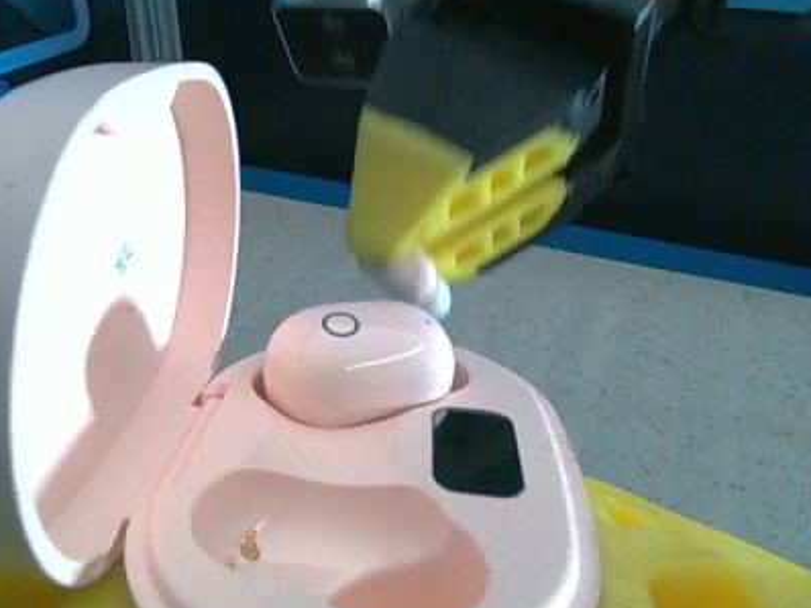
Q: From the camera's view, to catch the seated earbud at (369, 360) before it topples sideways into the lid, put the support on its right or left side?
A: left
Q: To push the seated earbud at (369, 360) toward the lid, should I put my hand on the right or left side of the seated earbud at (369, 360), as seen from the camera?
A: right
